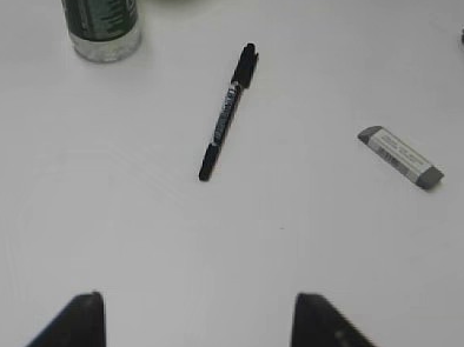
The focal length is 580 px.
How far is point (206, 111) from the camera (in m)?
0.456
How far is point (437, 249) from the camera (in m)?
0.384
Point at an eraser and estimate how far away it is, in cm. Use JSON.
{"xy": [400, 157], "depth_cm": 41.6}
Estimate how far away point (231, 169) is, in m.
0.423
